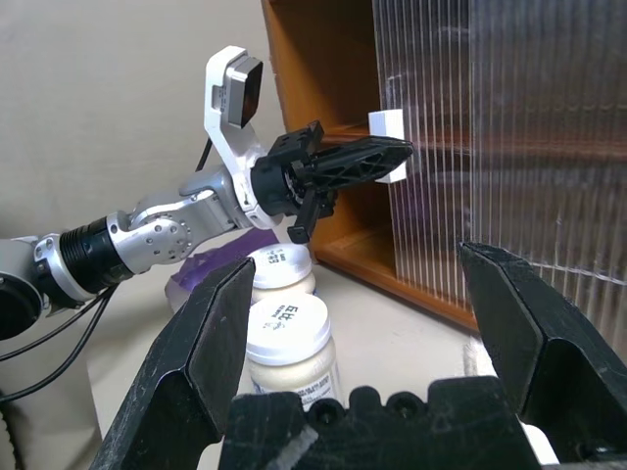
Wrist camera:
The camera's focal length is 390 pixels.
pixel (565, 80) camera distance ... 0.203 m
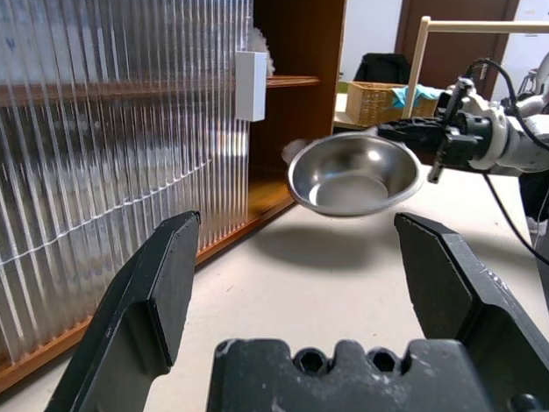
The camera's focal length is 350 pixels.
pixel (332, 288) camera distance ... 0.312 m
